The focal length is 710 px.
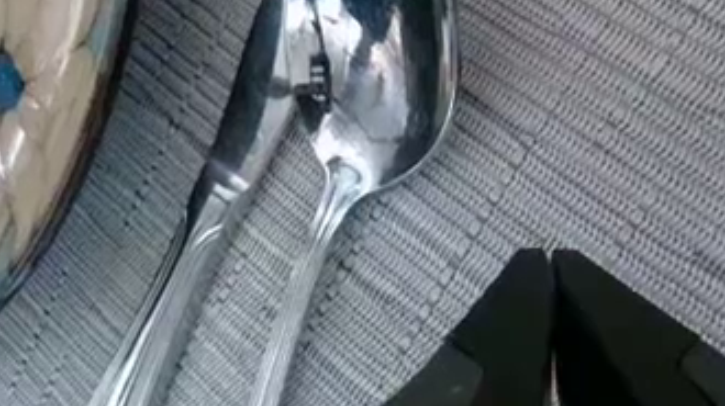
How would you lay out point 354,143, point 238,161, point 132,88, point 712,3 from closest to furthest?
point 712,3, point 354,143, point 238,161, point 132,88

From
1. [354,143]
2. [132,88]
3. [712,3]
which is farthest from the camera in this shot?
[132,88]

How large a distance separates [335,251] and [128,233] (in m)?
0.06

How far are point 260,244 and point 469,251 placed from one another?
0.05 meters

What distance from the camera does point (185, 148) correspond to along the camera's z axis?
17.4cm

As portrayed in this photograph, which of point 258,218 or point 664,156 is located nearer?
point 664,156

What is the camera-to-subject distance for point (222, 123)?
161 millimetres

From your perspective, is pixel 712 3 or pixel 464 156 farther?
pixel 464 156

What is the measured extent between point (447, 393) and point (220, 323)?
116 millimetres

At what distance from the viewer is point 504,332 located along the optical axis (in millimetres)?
76

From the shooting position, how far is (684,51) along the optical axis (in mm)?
116

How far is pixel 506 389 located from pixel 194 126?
124mm

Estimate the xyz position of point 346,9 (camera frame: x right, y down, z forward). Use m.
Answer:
(-0.003, -0.033, 0.125)

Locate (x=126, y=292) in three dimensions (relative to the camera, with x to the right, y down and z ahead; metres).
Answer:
(-0.056, 0.021, 0.187)

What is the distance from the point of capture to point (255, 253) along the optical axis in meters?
0.17

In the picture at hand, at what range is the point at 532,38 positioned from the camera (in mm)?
130

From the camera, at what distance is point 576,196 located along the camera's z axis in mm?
128

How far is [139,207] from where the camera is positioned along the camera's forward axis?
0.600 ft

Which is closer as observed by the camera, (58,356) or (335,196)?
(335,196)

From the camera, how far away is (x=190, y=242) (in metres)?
0.17

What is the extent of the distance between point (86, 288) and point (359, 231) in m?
0.08

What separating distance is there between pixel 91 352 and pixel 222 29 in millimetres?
88

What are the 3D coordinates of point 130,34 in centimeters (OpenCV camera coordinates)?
(-5.1, -3.8, 16.9)
